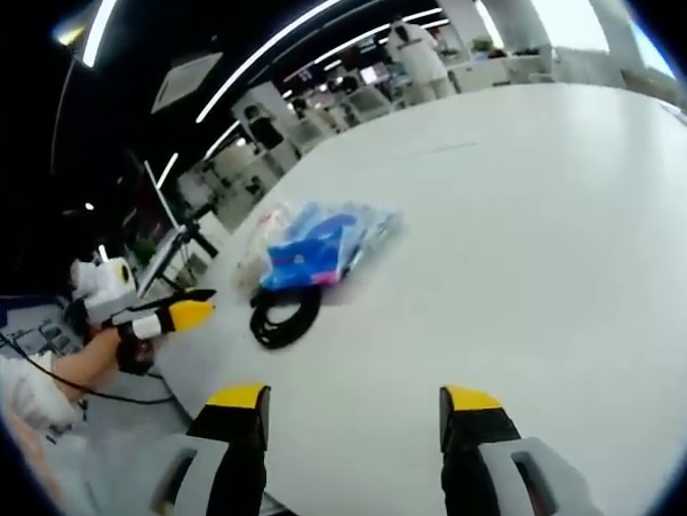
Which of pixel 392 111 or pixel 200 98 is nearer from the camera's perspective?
pixel 392 111

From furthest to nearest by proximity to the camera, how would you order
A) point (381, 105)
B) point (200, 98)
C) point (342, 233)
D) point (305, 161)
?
point (200, 98) → point (381, 105) → point (305, 161) → point (342, 233)

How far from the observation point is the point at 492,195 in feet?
0.845

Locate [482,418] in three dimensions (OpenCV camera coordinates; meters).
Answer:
(0.053, 0.059, 0.065)

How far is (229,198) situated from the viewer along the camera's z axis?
4.842 meters

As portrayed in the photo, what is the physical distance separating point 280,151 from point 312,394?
3.611 m

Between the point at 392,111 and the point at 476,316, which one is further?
the point at 392,111

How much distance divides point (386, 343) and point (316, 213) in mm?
295

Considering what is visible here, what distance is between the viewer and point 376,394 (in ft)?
0.558

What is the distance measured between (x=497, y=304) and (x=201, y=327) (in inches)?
19.61

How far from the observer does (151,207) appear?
57.9 centimetres

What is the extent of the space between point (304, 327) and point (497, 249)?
22.0 cm

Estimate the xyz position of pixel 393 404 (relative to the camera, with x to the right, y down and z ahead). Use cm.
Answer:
(3.8, 11.0, 15.6)

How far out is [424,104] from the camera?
0.801 meters

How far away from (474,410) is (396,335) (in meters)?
0.130

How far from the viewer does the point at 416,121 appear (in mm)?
646

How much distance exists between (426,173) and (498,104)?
43.7 centimetres

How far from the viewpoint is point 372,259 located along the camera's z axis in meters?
0.291

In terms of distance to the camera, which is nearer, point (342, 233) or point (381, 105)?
point (342, 233)

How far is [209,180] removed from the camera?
15.172 feet

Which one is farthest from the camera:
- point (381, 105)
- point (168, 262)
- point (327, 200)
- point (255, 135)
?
point (255, 135)

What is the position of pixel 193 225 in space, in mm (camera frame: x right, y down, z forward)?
(-526, -120, 730)

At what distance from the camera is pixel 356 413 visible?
6.50 inches
